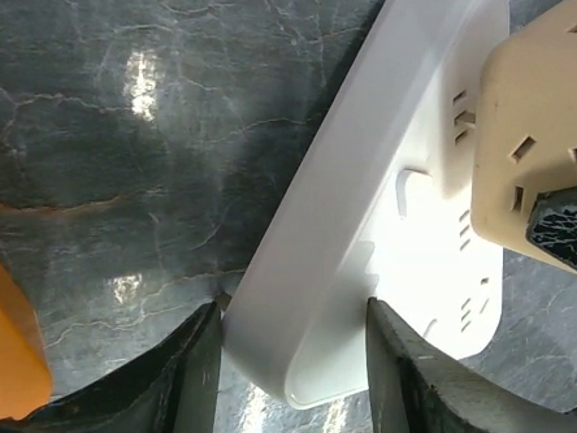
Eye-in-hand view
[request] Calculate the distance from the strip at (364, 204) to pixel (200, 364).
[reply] Estimated: 62 millimetres.
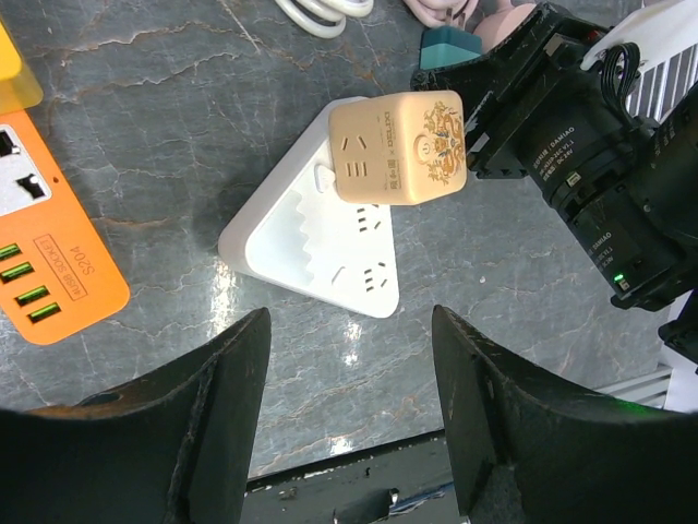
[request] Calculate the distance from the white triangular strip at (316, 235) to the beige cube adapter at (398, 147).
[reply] Estimated: 72 millimetres.
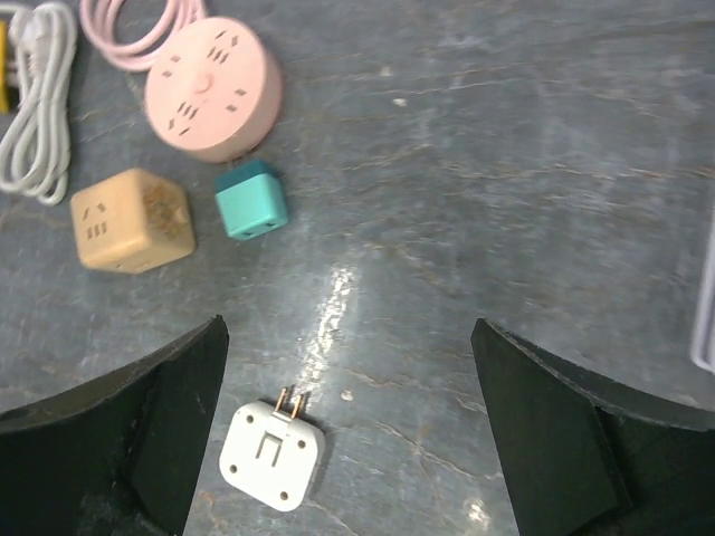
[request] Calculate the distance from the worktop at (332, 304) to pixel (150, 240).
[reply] Estimated: 127 millimetres.
